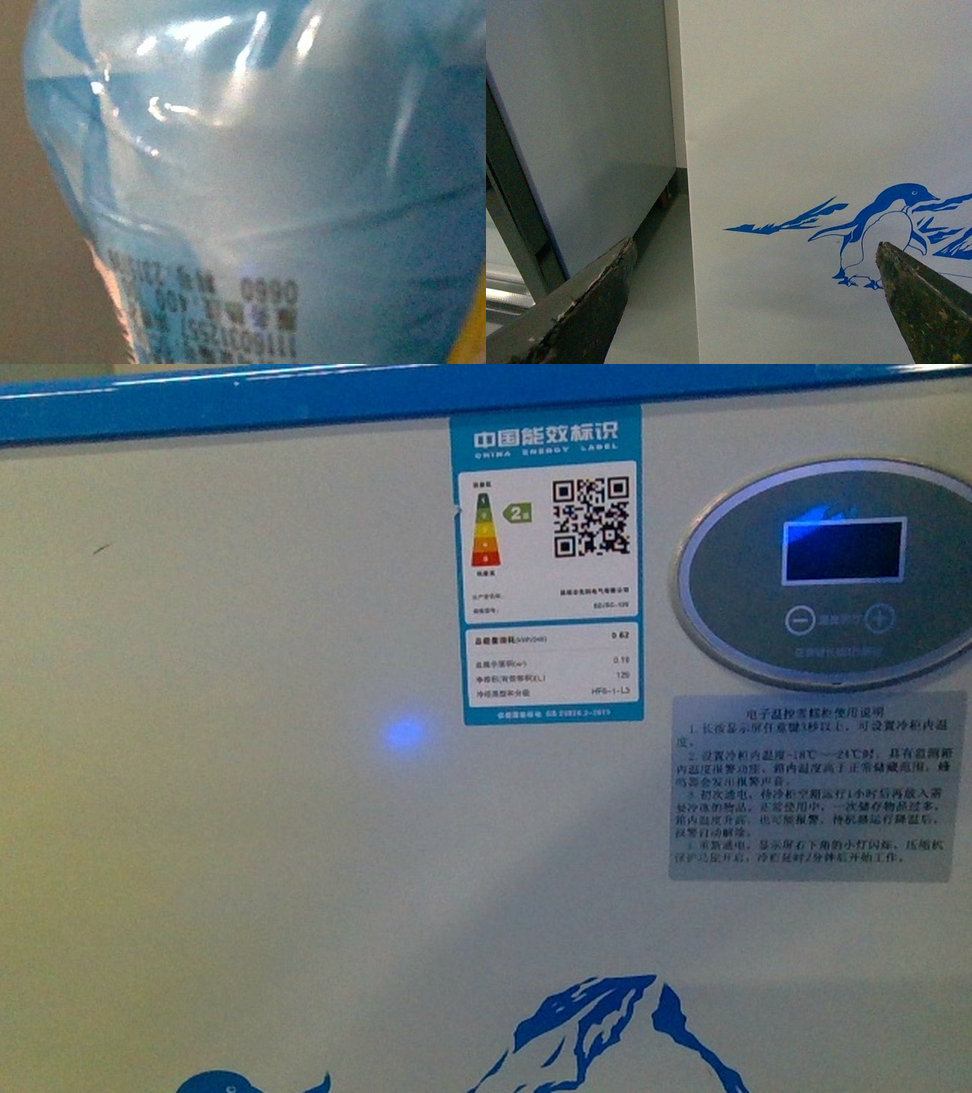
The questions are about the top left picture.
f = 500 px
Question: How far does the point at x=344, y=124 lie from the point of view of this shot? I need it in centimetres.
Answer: 9.4

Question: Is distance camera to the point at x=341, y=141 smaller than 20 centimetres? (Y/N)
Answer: Y

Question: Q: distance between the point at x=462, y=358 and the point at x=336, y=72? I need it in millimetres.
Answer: 56

